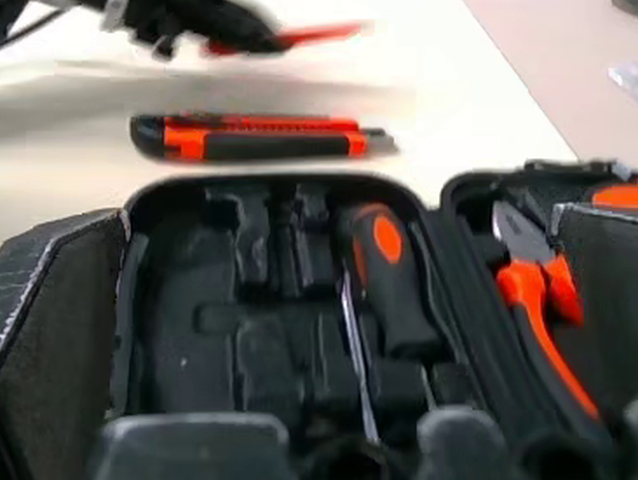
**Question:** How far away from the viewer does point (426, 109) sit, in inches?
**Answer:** Its depth is about 18.5 in.

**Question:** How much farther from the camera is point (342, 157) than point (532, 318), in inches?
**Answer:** Roughly 5.2 in.

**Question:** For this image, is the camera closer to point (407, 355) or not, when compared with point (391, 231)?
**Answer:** yes

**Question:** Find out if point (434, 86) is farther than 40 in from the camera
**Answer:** no

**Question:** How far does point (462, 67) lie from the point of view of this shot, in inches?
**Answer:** Roughly 20.8 in from the viewpoint.

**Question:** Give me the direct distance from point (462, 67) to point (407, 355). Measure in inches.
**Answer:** Approximately 12.9 in.

